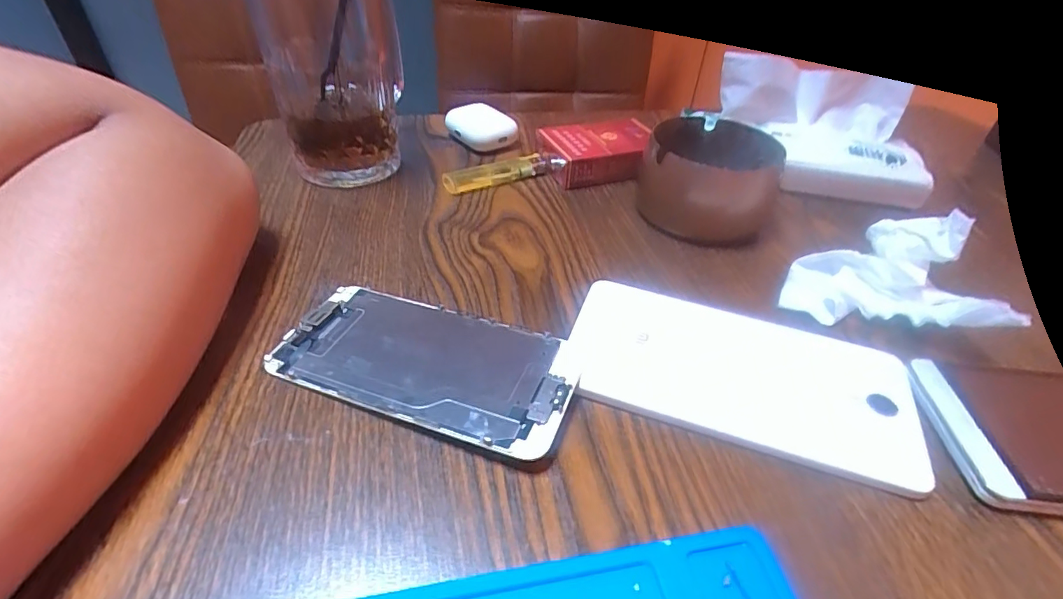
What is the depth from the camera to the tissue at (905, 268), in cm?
26.9
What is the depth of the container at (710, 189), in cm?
33.7
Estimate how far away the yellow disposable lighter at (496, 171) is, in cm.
37.4
